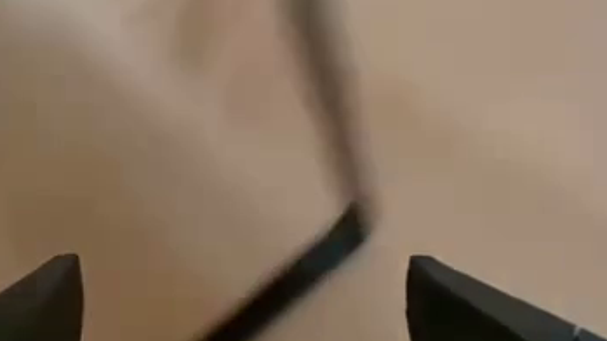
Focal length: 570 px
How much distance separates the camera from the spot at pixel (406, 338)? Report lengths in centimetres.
Its depth is about 16.4 centimetres.
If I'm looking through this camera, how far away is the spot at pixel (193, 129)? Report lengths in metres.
Close to 0.218 metres.
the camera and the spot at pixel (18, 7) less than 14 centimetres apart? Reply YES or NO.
NO
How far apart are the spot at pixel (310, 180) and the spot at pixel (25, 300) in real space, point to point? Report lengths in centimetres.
Roughly 13.0 centimetres in a straight line.
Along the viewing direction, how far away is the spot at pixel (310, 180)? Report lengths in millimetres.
Roughly 196 millimetres from the viewpoint.
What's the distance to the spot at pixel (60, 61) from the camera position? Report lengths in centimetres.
Roughly 25.6 centimetres from the viewpoint.
